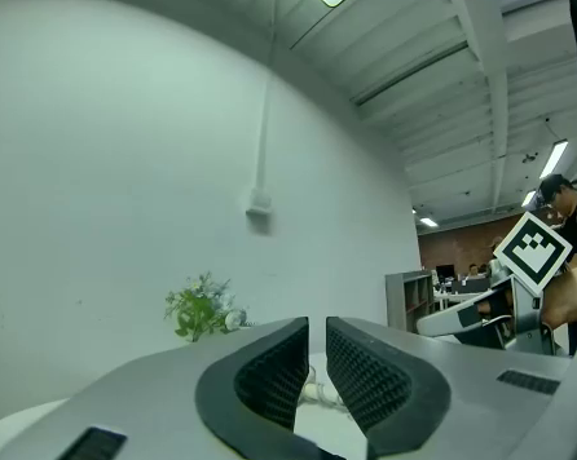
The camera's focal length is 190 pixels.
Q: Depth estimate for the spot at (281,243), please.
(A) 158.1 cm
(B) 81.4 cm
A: (B) 81.4 cm
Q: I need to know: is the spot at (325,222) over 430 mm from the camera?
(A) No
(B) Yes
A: (B) Yes
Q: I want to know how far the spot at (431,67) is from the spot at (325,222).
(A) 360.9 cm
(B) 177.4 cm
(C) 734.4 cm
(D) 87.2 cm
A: (B) 177.4 cm
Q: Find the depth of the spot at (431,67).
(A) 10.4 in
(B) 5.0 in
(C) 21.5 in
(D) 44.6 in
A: (D) 44.6 in
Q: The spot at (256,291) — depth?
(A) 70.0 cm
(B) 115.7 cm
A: (A) 70.0 cm
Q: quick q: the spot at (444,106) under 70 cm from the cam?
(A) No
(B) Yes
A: (A) No
